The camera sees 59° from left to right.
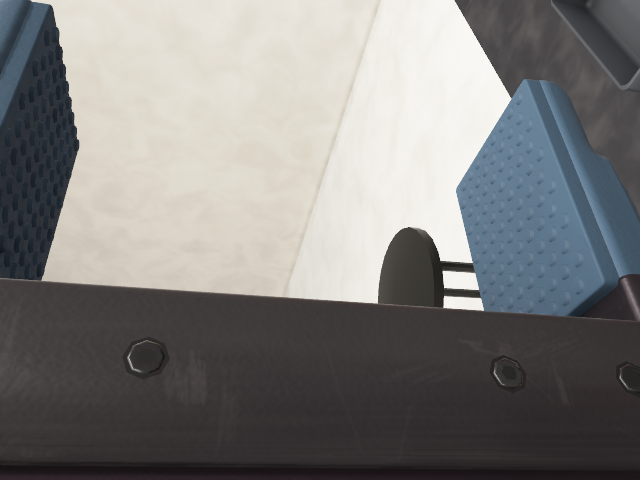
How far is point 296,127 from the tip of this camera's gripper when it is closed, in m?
4.978

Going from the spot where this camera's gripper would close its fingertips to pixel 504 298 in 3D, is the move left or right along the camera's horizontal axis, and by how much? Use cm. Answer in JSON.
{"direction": "right", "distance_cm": 4.6}

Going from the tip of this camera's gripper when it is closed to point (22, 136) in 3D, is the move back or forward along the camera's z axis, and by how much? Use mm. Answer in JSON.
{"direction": "back", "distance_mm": 36}

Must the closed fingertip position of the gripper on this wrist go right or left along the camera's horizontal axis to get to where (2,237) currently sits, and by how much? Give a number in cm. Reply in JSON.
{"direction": "left", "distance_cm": 4.3}

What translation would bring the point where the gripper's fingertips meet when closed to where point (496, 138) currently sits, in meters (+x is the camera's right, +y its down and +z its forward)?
(0.047, 0.005, 0.004)

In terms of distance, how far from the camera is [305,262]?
234.00 inches

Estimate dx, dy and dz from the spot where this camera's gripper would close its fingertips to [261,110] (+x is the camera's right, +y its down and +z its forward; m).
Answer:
(-0.492, -1.076, 4.705)

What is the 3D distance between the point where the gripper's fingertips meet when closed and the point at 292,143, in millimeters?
5084

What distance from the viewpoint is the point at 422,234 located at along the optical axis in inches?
66.77

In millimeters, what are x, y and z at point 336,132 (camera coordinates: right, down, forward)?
(148, -967, 5099)

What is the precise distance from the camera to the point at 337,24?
433.1 centimetres

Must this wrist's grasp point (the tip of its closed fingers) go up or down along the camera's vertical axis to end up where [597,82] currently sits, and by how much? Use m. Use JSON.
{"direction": "up", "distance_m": 0.150}

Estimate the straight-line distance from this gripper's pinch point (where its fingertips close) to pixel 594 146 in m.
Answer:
0.608

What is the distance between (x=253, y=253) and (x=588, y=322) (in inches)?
243.18

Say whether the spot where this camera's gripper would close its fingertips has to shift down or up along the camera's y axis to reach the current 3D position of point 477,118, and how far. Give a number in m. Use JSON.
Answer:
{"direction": "up", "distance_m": 0.552}

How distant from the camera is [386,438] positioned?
0.204 ft

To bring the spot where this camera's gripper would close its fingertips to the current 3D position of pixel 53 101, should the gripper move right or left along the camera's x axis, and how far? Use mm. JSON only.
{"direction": "left", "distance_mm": 44}

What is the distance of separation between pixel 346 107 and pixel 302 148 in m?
0.576

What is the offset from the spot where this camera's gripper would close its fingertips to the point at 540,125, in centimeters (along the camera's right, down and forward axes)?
(5.1, 0.5, -1.4)

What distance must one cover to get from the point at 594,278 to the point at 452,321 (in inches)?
1.43
